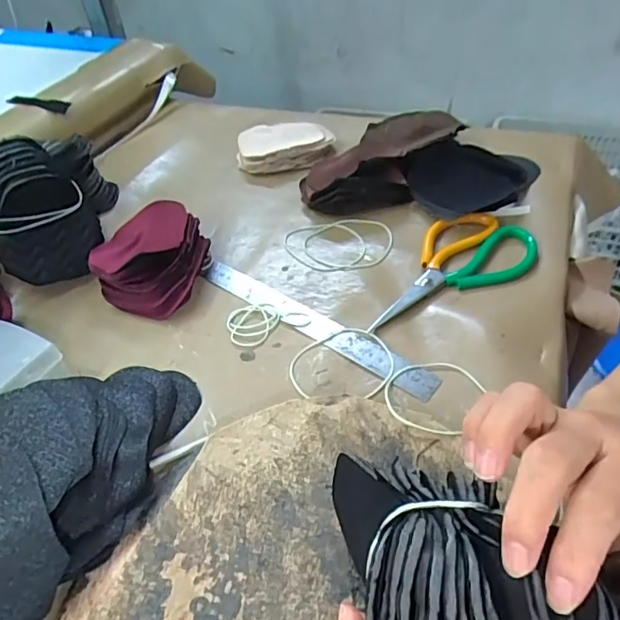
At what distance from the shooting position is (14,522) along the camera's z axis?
285 mm

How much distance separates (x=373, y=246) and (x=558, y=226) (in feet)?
0.62

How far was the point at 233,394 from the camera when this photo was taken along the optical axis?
1.332ft

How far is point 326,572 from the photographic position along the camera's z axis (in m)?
0.29

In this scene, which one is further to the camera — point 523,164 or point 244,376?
point 523,164

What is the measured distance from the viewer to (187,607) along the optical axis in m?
0.29

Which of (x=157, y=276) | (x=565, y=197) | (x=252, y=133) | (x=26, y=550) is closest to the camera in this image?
(x=26, y=550)

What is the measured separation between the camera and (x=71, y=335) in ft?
1.50

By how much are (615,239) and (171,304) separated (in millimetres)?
1168

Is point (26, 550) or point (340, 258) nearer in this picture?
point (26, 550)

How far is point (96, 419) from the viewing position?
0.34 metres

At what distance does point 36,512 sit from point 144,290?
0.22m

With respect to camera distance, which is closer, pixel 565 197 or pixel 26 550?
pixel 26 550

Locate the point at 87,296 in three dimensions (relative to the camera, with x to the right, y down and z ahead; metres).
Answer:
(-0.209, -0.013, 0.487)

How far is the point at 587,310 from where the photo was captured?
45.0cm

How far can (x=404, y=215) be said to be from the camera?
53.9cm

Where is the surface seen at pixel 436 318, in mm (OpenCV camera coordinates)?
(108, 7, 441)

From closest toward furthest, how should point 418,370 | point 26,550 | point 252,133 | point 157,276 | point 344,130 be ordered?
point 26,550 < point 418,370 < point 157,276 < point 252,133 < point 344,130

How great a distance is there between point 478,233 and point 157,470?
0.36 m

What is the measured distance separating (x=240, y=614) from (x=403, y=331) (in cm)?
24.2

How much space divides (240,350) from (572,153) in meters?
0.46

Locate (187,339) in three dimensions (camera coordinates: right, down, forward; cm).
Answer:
(-10.6, 2.5, 44.5)

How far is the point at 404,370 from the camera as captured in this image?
16.02 inches
